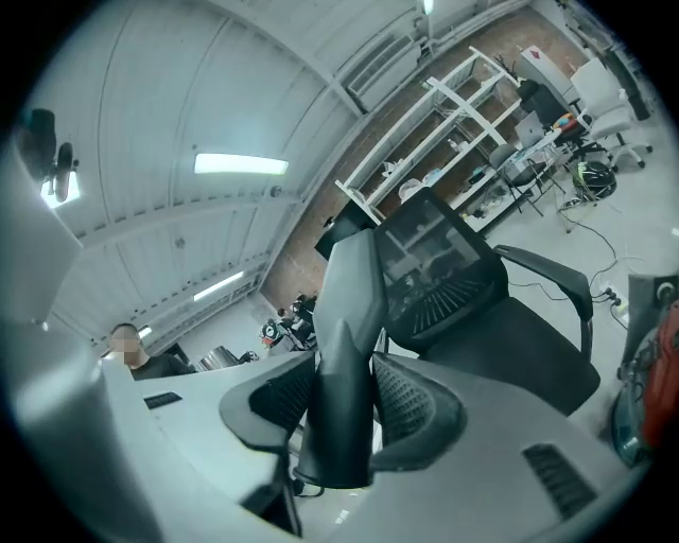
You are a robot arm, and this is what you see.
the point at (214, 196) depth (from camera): 190 centimeters
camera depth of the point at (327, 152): 295 centimeters
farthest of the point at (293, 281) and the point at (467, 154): the point at (293, 281)
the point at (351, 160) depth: 281 centimeters
